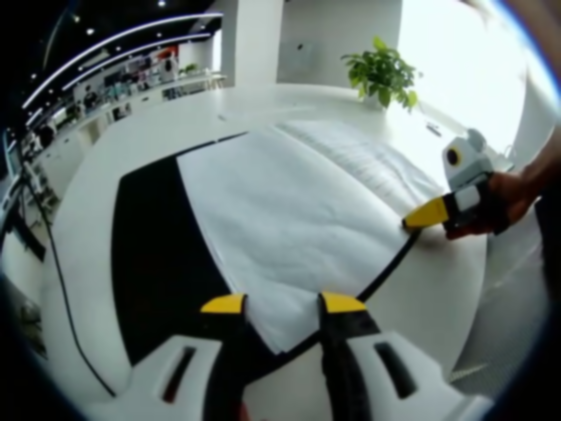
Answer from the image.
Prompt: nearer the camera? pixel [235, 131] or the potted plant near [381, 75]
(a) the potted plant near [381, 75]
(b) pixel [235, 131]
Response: (b)

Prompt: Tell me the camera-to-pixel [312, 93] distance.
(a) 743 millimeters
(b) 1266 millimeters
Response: (a)

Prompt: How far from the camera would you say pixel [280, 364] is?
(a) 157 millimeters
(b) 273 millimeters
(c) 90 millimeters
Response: (c)

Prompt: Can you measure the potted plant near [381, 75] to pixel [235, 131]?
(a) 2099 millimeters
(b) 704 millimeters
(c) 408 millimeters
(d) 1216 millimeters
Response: (b)

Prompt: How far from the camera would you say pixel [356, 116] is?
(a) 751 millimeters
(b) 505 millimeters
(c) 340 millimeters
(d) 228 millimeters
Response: (b)

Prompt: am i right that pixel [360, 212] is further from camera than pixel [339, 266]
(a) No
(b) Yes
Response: (b)

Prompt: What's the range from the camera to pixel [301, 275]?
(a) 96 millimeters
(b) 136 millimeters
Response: (b)

